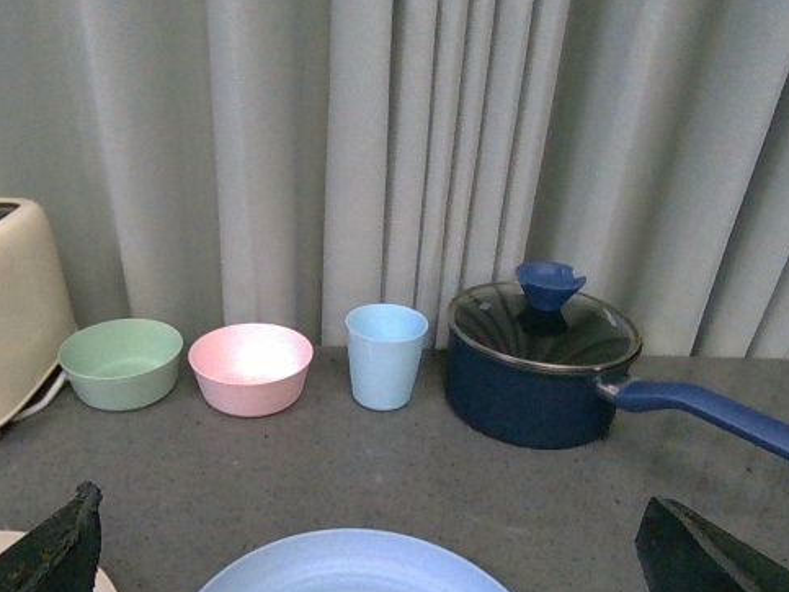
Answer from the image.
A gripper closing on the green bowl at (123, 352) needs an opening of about 10.8 centimetres.
